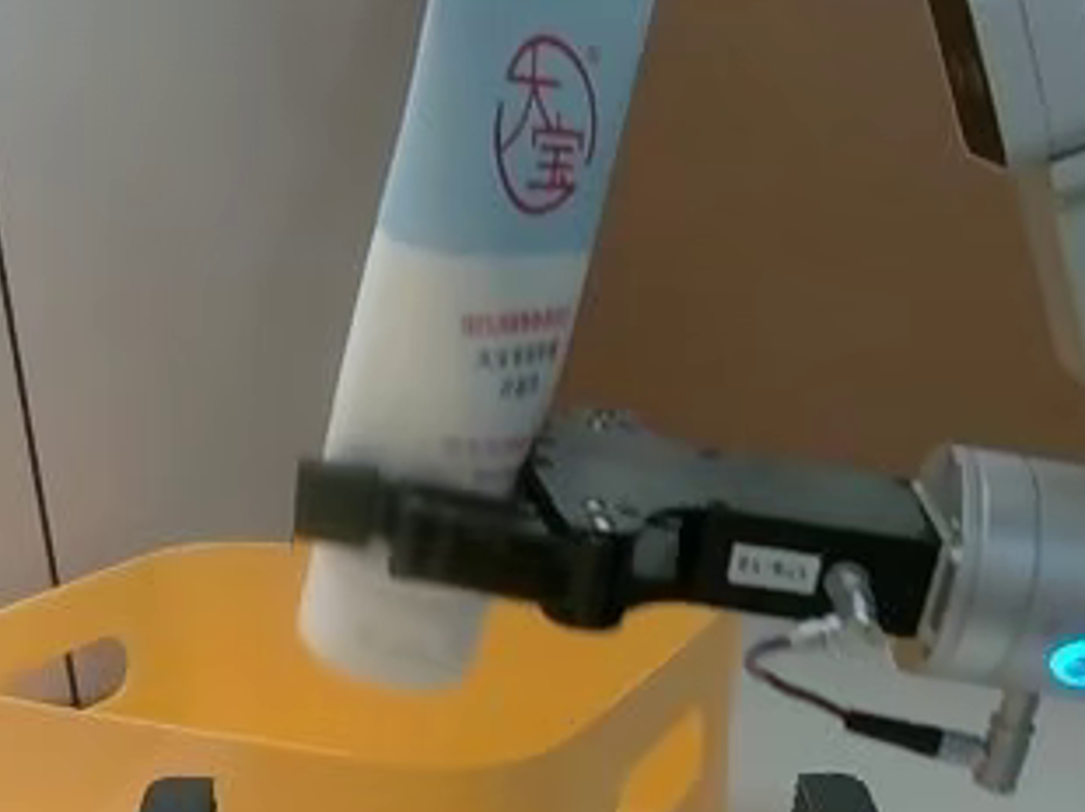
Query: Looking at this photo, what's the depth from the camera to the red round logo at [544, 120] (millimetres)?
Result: Around 286 mm.
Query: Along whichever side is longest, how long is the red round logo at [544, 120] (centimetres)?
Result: Approximately 3.6 cm.
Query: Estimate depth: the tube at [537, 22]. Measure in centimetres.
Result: 27.6 cm from the camera.
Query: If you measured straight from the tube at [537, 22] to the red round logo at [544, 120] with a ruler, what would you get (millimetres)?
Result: Around 20 mm, point to point.
